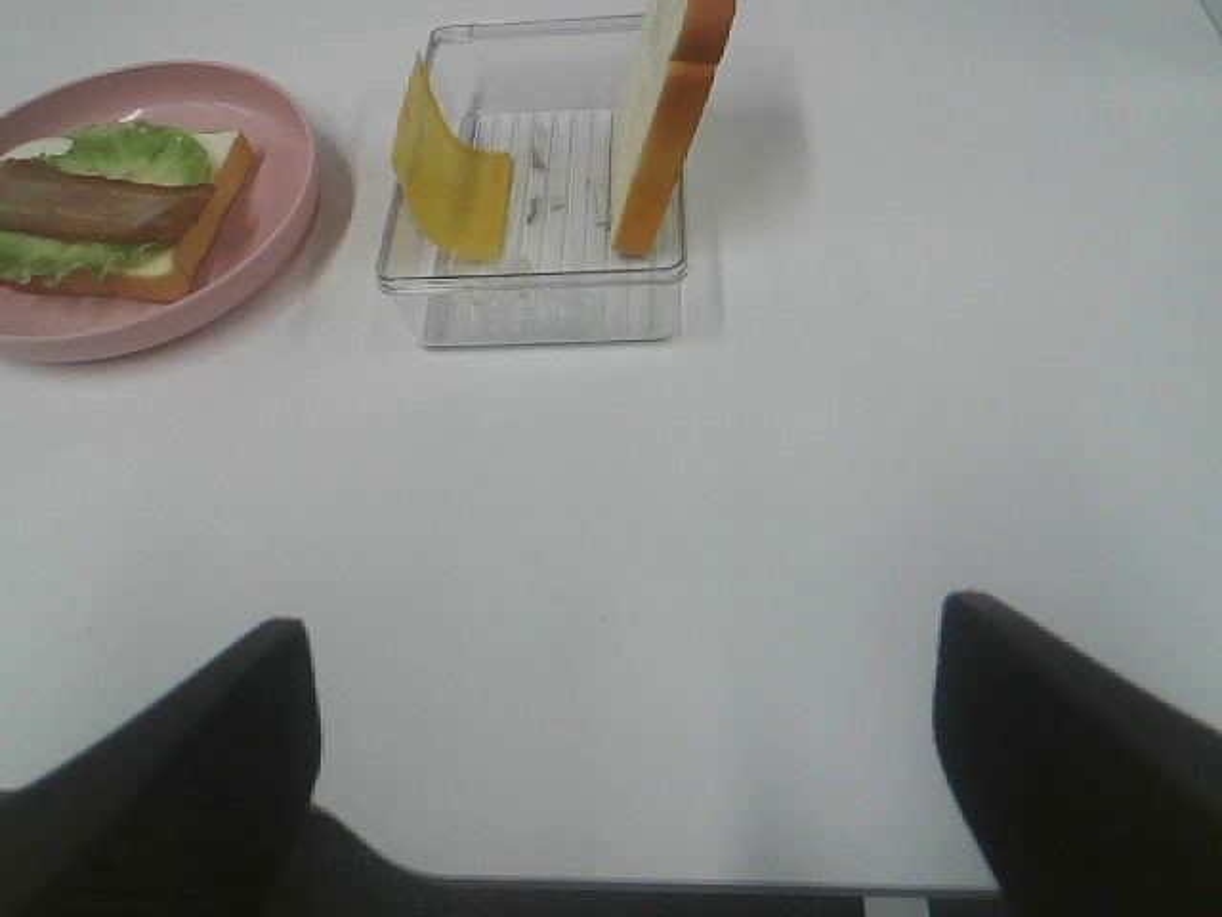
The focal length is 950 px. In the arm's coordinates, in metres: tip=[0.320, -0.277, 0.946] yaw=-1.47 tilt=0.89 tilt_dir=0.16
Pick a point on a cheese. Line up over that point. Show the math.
Cheese: pixel (453, 165)
Spot straight below the gripper: (648, 861)
Gap right in the picture ≈ -0.093 m
Gap up in the picture ≈ 0.331 m
Picture right, in the arm's axes = (cos(yaw), sin(yaw)) = (cos(-1.47), sin(-1.47)) = (0.101, -0.995)
Picture up, in the arm's axes = (-sin(yaw), cos(yaw)) = (0.995, 0.101)
Move = gap right × picture right + gap up × picture up = -0.093 × (0.101, -0.995) + 0.331 × (0.995, 0.101) = (0.320, 0.126) m
New position = tip + move = (0.320, -0.277) + (0.320, 0.126) = (0.640, -0.151) m
Length of the move = √(0.320² + 0.126²) = 0.344 m
Already lined up (within 0.02 m)? 0.344 ≥ 0.02, so no
